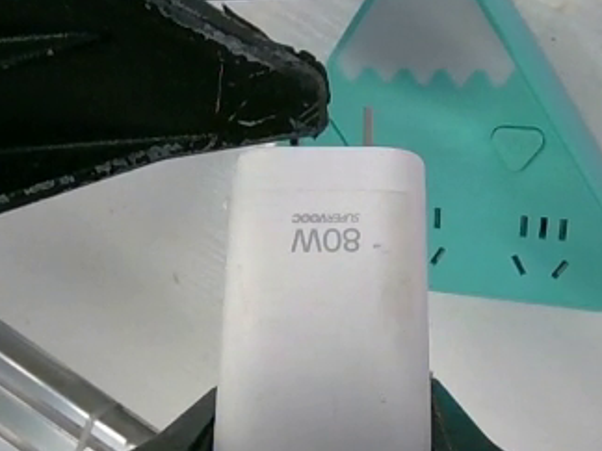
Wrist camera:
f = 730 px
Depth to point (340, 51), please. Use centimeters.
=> 24.4 centimeters.
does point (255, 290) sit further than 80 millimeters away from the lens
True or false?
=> True.
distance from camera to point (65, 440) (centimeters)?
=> 37.8 centimeters.
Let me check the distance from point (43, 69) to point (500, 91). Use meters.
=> 0.151 meters.
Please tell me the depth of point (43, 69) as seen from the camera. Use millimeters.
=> 115 millimeters.
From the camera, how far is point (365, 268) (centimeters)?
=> 10.7 centimeters.
